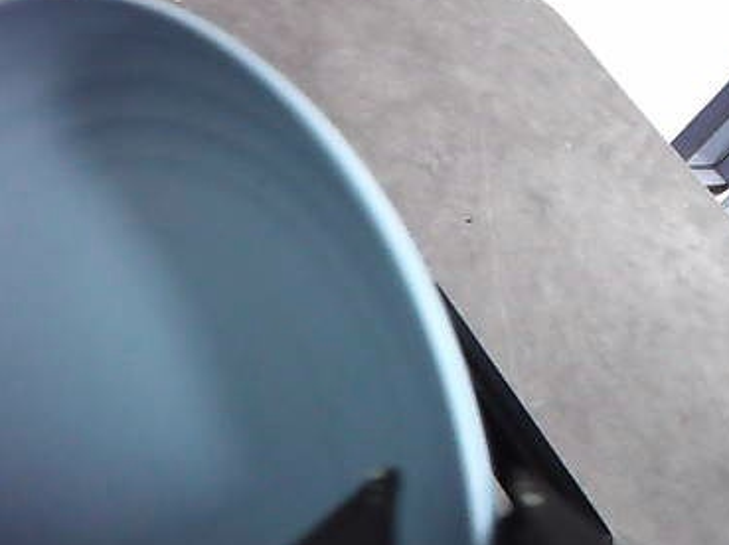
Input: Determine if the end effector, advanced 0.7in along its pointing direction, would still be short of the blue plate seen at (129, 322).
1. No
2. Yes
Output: 2
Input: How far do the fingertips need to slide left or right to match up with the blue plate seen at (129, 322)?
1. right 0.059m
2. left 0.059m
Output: 2
